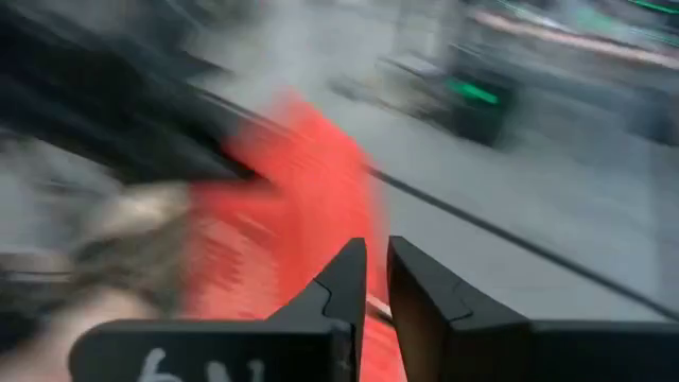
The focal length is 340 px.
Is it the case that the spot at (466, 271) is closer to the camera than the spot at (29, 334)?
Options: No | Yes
No
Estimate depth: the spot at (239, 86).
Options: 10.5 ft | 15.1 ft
10.5 ft
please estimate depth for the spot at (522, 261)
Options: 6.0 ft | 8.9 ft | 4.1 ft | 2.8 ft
6.0 ft
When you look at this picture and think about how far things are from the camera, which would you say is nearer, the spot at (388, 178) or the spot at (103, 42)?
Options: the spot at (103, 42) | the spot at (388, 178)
the spot at (103, 42)
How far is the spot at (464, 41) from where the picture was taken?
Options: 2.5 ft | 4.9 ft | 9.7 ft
9.7 ft
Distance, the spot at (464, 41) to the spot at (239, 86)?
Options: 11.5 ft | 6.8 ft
6.8 ft
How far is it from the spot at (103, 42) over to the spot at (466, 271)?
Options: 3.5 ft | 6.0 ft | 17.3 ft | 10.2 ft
6.0 ft
